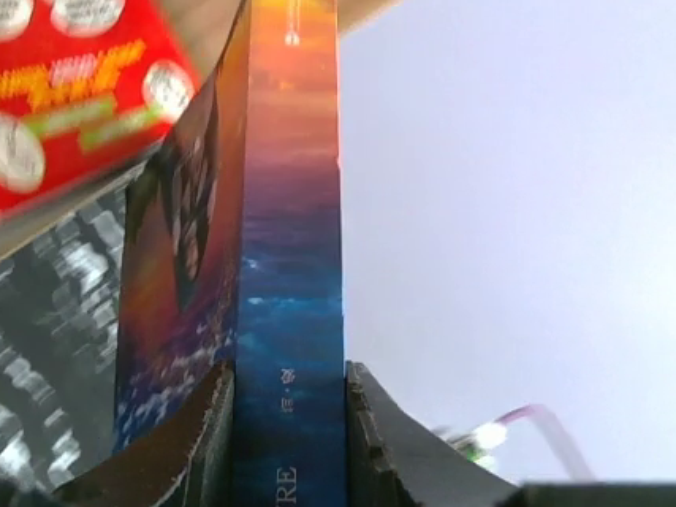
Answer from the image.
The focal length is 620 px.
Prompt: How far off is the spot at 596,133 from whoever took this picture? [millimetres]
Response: Close to 650 millimetres.

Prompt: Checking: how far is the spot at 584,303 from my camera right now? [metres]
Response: Roughly 0.698 metres.

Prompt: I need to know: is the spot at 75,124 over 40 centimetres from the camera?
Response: no

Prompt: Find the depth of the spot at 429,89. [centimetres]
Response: Looks like 69.8 centimetres.

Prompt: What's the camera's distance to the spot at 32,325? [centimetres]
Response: Looks like 46.6 centimetres.

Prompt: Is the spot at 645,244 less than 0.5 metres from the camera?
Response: no

